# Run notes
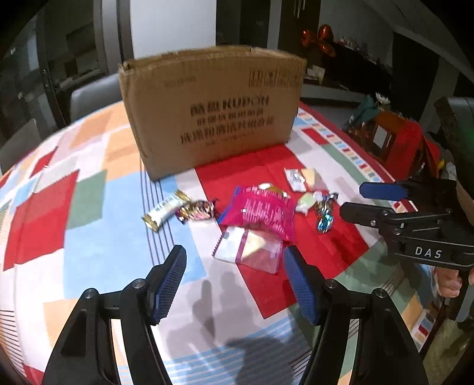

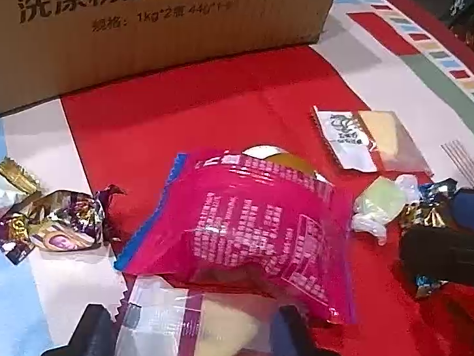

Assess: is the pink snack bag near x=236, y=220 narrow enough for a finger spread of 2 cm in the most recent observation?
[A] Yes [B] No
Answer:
B
